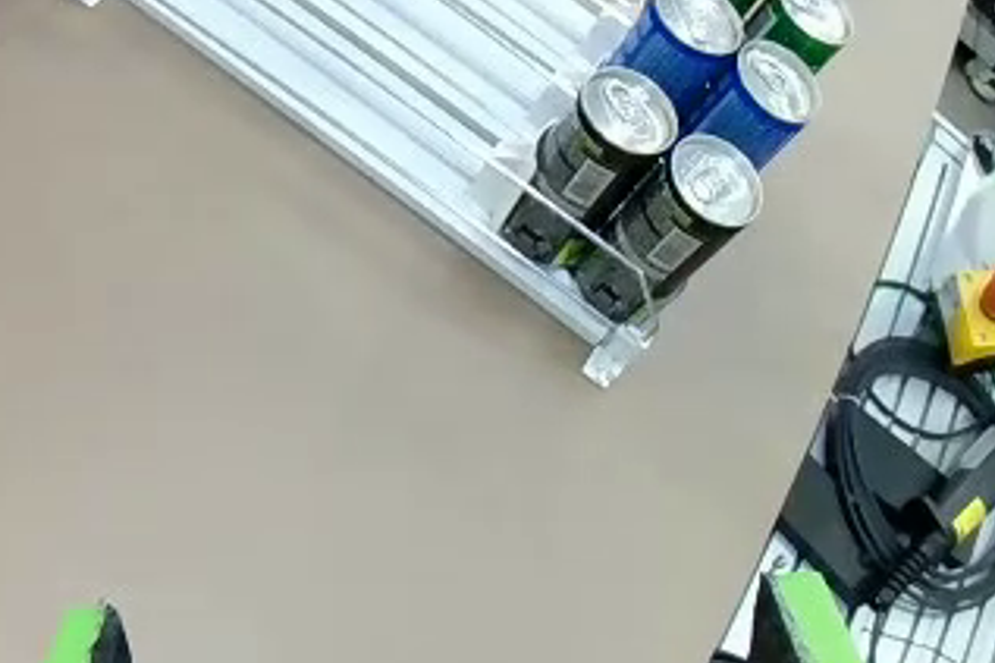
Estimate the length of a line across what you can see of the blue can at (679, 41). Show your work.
True span ≈ 5.2 cm
Edge pixels: (639, 14), (722, 70)
Apparent span = √((722 - 639)² + (70 - 14)²) = 100 px
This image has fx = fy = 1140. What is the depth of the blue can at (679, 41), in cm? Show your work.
Distance = focal length × true span / apparent span = 1140 × 5.2 / 100 = 59.3 cm
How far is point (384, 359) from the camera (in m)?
0.577
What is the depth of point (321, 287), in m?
0.584
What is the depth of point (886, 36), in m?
0.841
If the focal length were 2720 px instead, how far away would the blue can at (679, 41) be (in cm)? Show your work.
Distance = focal length × true span / apparent span = 2720 × 5.2 / 100 = 141.4 cm
